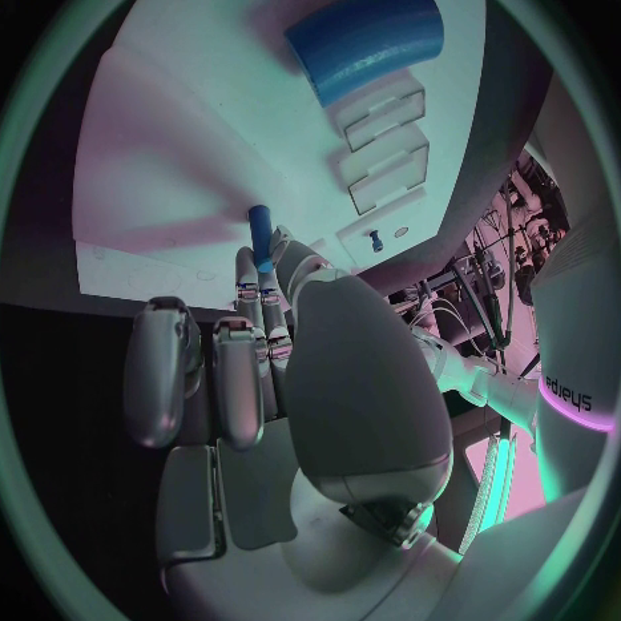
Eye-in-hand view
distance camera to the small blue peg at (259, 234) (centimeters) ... 12.2
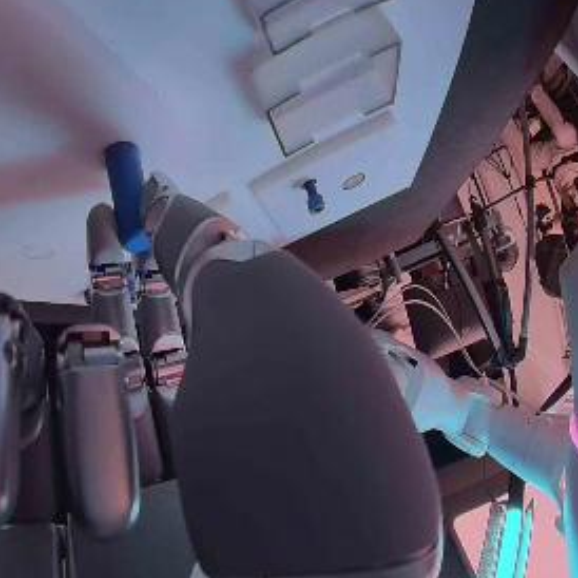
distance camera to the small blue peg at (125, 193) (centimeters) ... 11.3
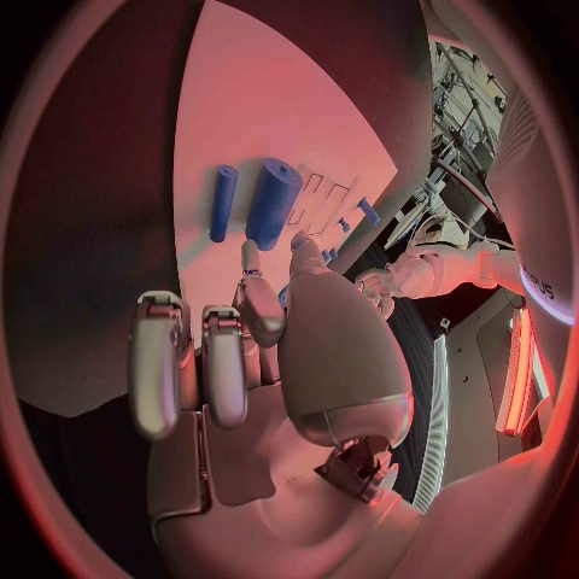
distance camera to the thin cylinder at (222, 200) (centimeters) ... 9.9
